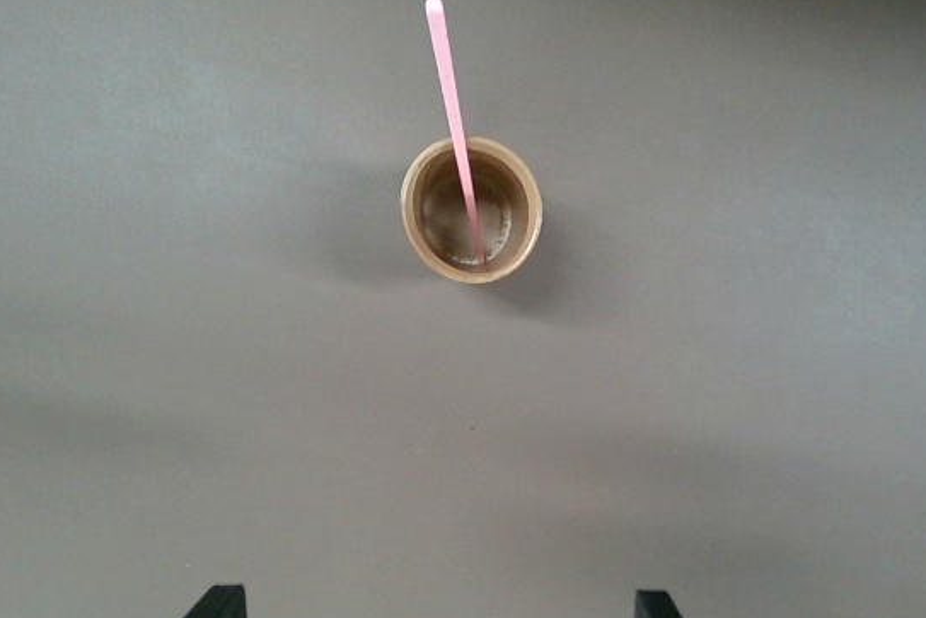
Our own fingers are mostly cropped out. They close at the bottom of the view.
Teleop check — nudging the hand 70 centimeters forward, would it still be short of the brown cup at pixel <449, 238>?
No
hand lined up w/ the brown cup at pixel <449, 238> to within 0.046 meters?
No
